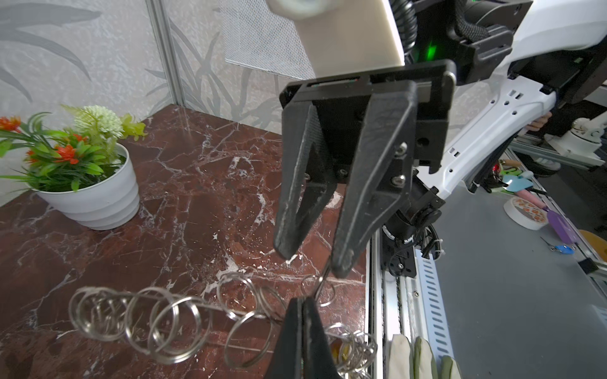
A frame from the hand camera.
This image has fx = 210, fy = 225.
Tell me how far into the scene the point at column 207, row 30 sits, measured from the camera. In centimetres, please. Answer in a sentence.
The point at column 207, row 30 appears at a camera distance of 63.5 cm.
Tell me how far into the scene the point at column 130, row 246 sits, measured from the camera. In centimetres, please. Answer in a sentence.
The point at column 130, row 246 appears at a camera distance of 39.0 cm.
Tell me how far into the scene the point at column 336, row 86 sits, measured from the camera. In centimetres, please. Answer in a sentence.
The point at column 336, row 86 appears at a camera distance of 12.6 cm.
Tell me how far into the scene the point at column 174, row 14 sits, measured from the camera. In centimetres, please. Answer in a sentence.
The point at column 174, row 14 appears at a camera distance of 62.6 cm.
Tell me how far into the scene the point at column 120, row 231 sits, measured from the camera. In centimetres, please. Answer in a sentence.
The point at column 120, row 231 appears at a camera distance of 40.5 cm.
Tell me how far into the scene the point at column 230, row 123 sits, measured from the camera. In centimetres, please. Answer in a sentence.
The point at column 230, row 123 appears at a camera distance of 71.9 cm.
